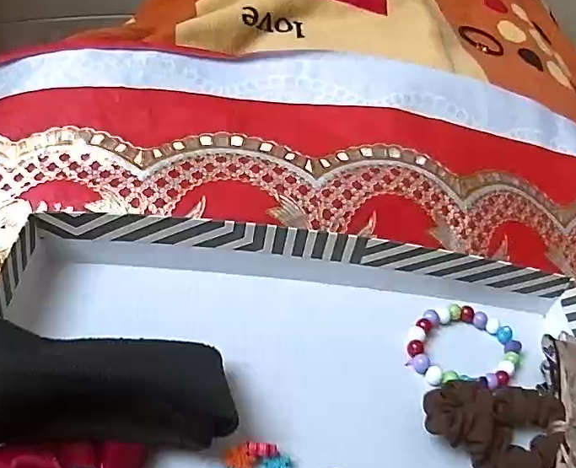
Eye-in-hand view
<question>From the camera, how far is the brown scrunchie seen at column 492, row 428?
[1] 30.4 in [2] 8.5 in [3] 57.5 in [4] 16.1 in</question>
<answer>2</answer>
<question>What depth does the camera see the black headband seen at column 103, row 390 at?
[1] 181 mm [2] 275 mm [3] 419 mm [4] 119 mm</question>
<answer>1</answer>
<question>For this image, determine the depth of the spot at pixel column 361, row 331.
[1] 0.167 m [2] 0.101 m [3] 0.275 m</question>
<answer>3</answer>
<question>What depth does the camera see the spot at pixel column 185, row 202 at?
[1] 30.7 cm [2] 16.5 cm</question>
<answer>1</answer>
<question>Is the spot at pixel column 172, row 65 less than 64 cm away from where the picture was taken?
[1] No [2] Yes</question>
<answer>2</answer>
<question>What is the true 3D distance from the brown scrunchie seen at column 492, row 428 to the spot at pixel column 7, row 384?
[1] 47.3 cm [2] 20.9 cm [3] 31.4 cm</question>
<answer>2</answer>
